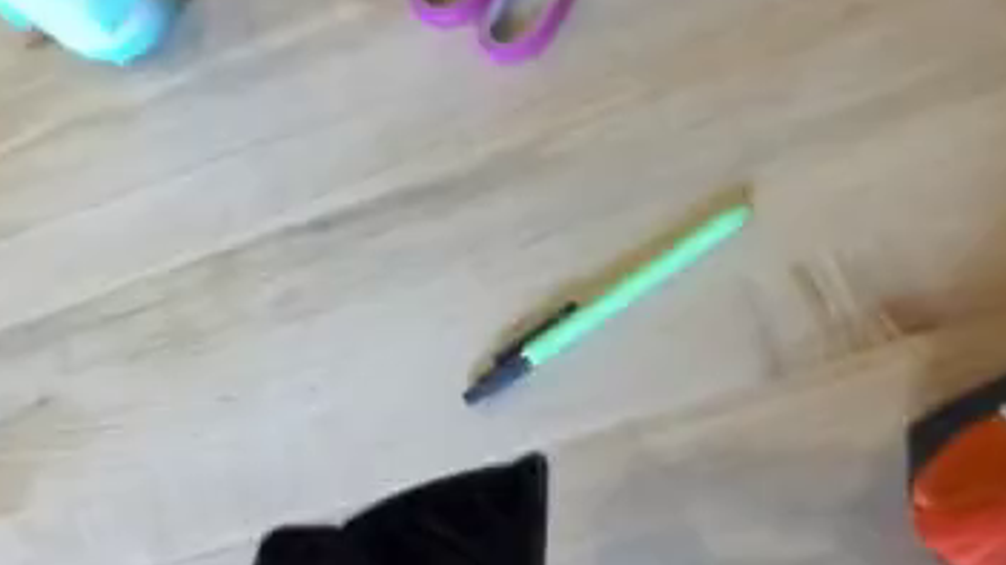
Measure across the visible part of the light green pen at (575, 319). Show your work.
Actual size ≈ 14.7 cm
Edges: (465, 394), (746, 206)
Apparent size = √((746 − 465)² + (394 − 206)²) = 338 px
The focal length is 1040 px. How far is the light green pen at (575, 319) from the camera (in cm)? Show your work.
Distance = focal length × actual size / apparent size = 1040 × 14.7 / 338 = 45.2 cm
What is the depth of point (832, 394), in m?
0.435
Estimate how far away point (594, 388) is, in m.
0.459
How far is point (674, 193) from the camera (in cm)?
46.4
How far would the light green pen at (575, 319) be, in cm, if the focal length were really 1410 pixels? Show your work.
Distance = focal length × actual size / apparent size = 1410 × 14.7 / 338 = 61.3 cm
